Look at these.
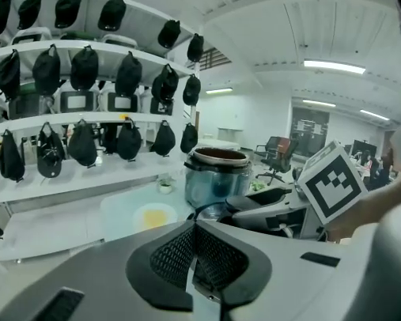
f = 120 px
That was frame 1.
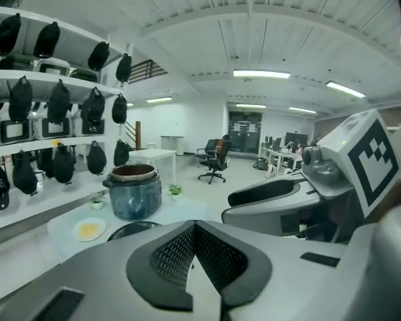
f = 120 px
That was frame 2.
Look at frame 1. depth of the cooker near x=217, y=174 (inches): 14.2
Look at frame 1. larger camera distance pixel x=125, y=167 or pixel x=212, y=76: pixel x=212, y=76
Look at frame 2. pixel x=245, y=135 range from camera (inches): 202.3
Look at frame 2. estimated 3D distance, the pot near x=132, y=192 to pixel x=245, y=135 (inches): 211.6
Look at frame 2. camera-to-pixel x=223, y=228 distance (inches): 3.4
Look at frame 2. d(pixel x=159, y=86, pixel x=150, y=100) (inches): 32.5
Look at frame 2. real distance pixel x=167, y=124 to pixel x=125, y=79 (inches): 149.3
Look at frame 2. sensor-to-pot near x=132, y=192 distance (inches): 17.0
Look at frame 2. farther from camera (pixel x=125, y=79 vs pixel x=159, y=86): pixel x=159, y=86
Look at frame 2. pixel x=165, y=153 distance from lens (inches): 73.5
